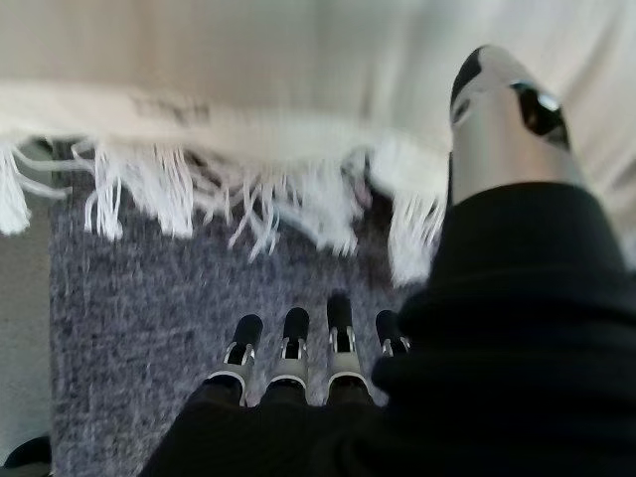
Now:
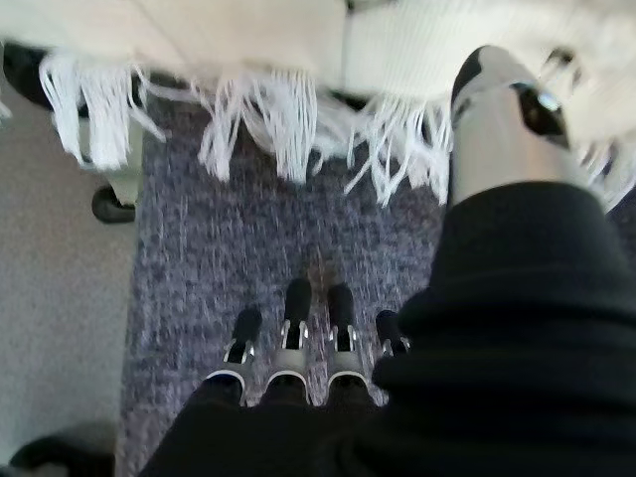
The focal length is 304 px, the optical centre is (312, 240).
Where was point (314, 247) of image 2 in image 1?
[212, 289]
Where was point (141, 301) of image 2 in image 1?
[55, 353]
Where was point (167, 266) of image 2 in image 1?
[74, 321]
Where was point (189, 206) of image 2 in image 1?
[91, 261]
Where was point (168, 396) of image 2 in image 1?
[85, 433]
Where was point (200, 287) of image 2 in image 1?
[104, 338]
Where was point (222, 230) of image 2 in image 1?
[123, 282]
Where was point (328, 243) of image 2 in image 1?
[225, 284]
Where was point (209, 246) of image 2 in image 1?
[111, 299]
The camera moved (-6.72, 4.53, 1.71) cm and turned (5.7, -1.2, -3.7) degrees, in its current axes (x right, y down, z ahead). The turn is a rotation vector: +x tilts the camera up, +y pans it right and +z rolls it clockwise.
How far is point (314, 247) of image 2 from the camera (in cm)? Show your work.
Match in image 1: (212, 289)
Lens distortion: small
Corrected for the turn = (212, 289) rotated by (-5.7, 1.2, 3.7) degrees = (213, 314)
Shift in x = 213 − 314 = -101 px
Pixels from centre = 213 − 312 = -99 px
Depth = (focal length × move right − pixels from centre × move ahead) ÷ shift = (304 × (-6.72) − (-99) × 1.71) ÷ (-101) = (-2042.88 − (-169.29)) ÷ (-101) = -1873.59 ÷ (-101) = 18.6 cm
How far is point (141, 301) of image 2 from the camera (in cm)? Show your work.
Match in image 1: (55, 353)
Lens distortion: small
Corrected for the turn = (55, 353) rotated by (-5.7, 1.2, 3.7) degrees = (48, 369)
Shift in x = 48 − 141 = -93 px
Pixels from centre = 48 − 312 = -264 px
Depth = (focal length × move right − pixels from centre × move ahead) ÷ shift = (304 × (-6.72) − (-264) × 1.71) ÷ (-93) = (-2042.88 − (-451.44)) ÷ (-93) = -1591.44 ÷ (-93) = 17.1 cm
